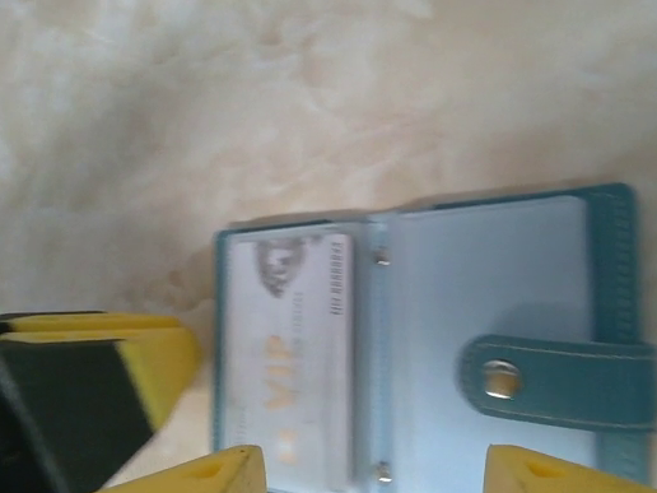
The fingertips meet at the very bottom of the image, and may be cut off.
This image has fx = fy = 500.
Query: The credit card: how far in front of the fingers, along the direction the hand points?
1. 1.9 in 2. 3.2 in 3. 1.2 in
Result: 2
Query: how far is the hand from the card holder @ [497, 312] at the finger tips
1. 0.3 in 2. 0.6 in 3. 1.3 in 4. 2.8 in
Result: 4
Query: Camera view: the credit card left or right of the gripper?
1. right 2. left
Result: 2
